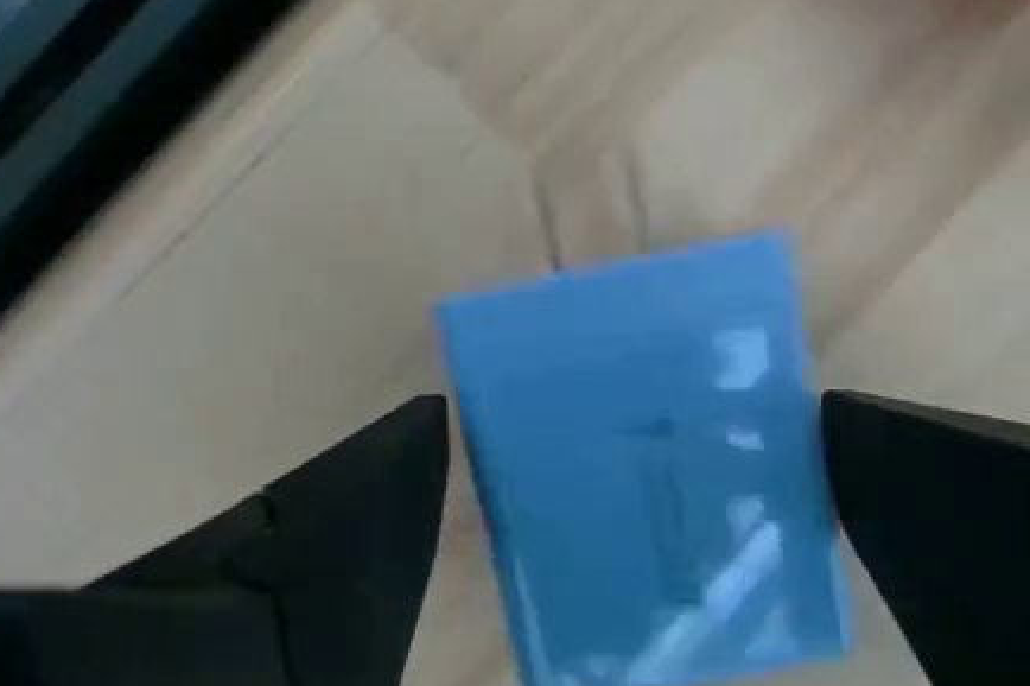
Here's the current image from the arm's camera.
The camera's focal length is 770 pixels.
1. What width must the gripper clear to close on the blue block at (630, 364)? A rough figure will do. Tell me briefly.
About 4 cm across.
